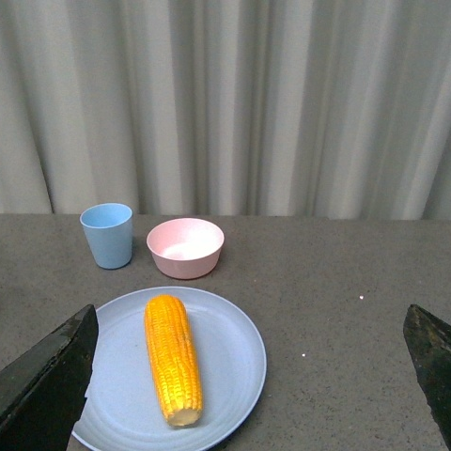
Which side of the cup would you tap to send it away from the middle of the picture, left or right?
right
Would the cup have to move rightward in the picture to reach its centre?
yes
